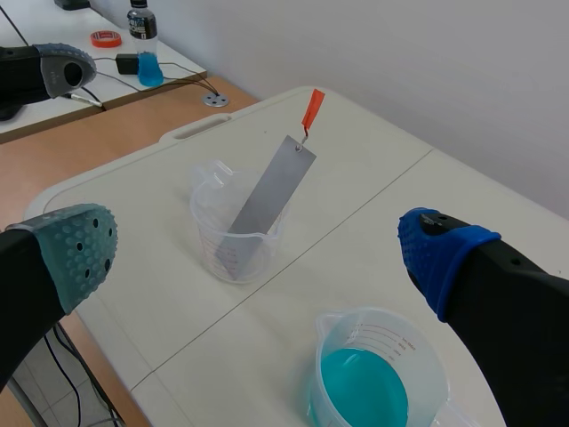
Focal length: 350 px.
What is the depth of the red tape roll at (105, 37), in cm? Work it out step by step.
True size ≈ 9.5 cm
Opposite edges: (90, 39), (121, 39)
Size in the image = 121 - 90 = 31 px
Depth = focal length · true size / size in the image = 350 · 9.5 / 31 = 107.3 cm
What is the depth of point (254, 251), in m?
0.314
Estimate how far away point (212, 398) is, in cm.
28.3
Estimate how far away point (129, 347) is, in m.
0.302
